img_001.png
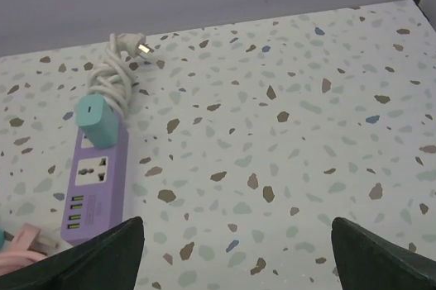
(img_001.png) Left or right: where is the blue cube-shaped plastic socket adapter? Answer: left
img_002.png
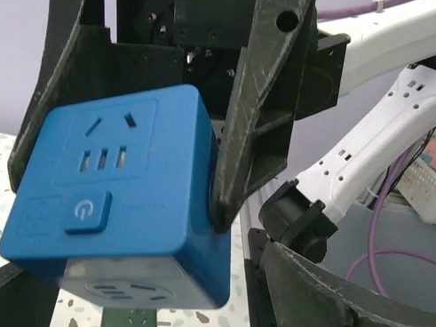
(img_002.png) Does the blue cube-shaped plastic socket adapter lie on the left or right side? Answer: left
